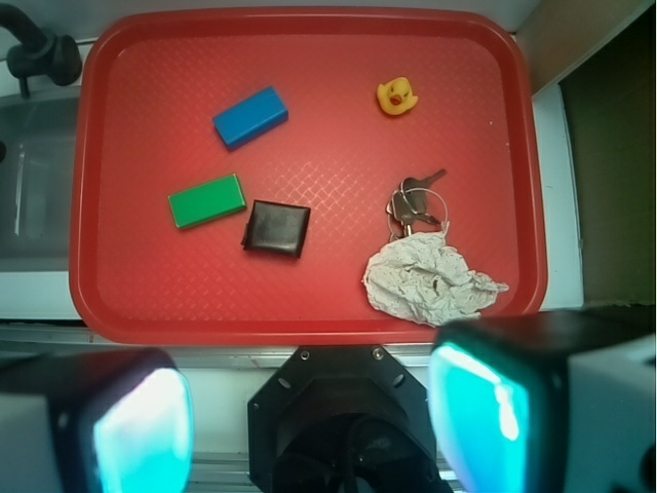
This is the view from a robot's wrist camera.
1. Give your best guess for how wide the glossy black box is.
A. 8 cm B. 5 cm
B
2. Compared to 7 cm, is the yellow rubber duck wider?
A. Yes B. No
B
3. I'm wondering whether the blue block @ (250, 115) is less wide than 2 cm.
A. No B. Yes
A
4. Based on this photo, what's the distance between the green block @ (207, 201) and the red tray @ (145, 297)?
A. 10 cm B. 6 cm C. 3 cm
A
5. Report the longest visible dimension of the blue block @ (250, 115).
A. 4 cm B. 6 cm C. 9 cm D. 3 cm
B
